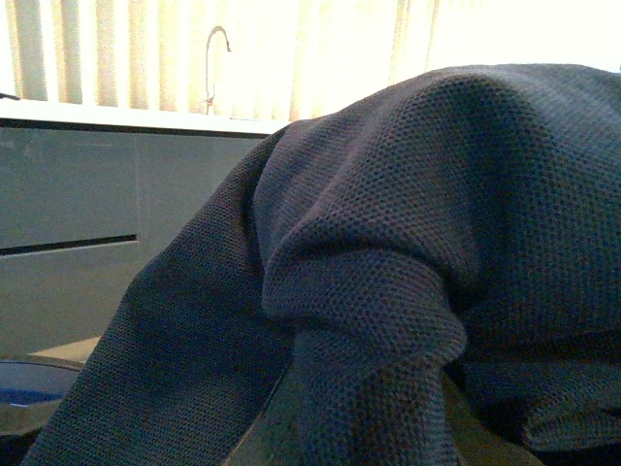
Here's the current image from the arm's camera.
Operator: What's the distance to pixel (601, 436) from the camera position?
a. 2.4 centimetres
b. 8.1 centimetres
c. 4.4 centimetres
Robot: b
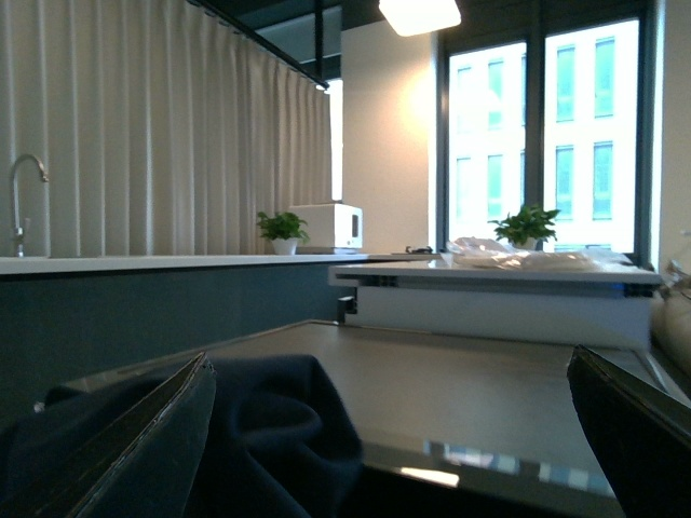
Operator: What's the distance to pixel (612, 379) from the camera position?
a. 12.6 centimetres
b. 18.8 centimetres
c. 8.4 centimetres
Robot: c
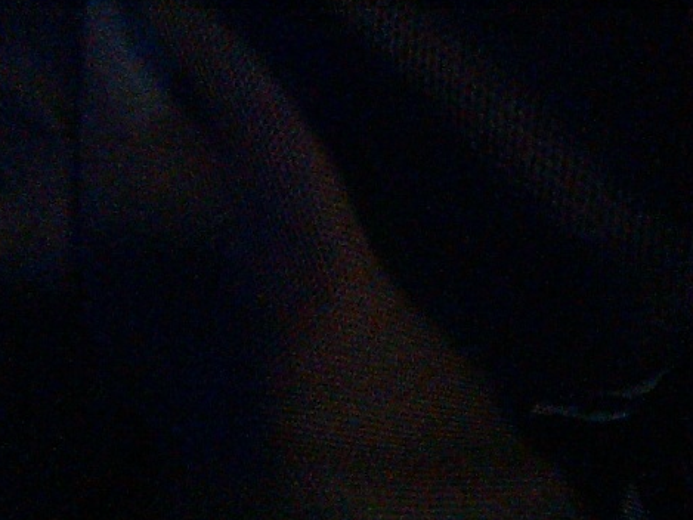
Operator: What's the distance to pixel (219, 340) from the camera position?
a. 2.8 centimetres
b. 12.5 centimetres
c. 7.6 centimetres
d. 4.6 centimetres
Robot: c
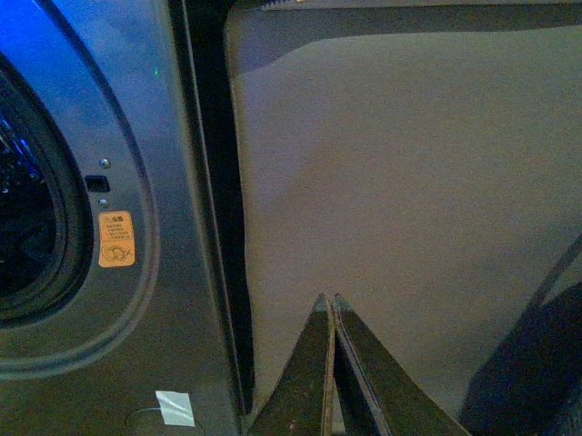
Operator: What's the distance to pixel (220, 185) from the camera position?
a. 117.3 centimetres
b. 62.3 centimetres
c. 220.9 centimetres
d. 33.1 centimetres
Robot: d
